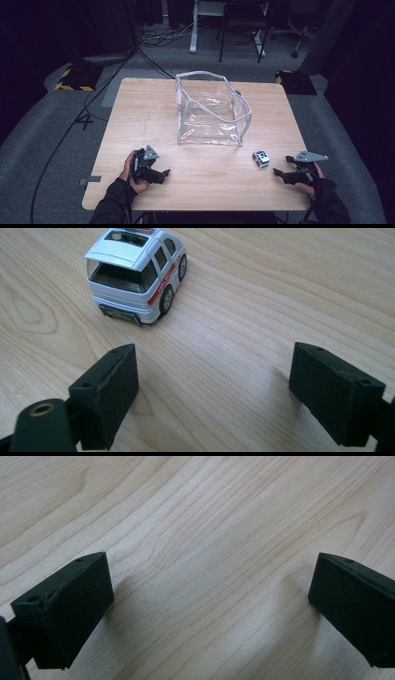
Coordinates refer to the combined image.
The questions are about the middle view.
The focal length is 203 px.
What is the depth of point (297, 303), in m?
0.129
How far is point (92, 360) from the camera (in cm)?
10.9
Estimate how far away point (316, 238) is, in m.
0.160
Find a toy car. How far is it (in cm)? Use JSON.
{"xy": [138, 272], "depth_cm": 9.6}
